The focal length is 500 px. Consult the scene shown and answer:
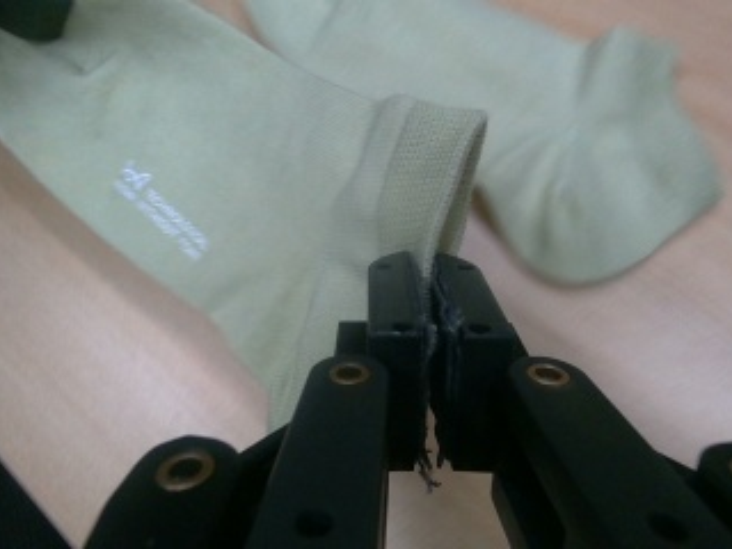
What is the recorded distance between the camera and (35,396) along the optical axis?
167mm

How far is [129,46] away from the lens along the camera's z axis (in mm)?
173

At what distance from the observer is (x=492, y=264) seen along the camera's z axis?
0.552ft

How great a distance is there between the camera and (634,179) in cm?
17.4

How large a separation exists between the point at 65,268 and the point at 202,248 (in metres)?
0.067

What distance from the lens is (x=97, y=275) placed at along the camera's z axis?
17.9cm

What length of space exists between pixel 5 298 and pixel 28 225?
0.029m

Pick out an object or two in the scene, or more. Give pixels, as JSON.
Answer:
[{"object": "ribbed cuff", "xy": [435, 147]}]

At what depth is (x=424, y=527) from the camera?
141mm

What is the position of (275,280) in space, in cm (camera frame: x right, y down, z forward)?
(-2.6, 0.2, 14.2)

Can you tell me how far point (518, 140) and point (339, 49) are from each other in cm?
8.3

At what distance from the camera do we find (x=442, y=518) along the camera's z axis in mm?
142

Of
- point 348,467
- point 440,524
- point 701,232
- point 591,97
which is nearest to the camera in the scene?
point 348,467

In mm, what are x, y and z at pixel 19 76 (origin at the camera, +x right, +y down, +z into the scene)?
(-126, -72, 180)

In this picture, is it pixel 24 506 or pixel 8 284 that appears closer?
pixel 24 506

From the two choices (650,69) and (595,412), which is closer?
(595,412)

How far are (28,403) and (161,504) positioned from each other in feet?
0.483

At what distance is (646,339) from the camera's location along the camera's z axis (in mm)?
156
